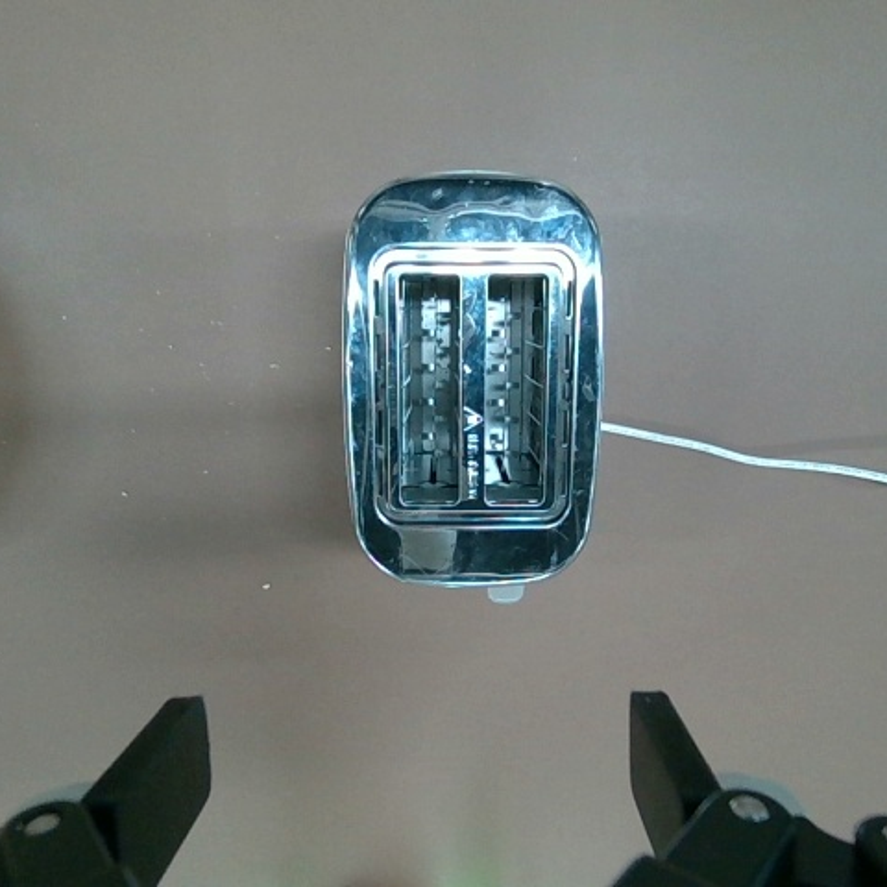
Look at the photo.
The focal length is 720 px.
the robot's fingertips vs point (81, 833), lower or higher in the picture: higher
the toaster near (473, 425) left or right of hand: right
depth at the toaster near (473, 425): 43 cm
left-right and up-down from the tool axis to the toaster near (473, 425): right by 2 cm; up by 4 cm
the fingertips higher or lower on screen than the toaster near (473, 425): lower
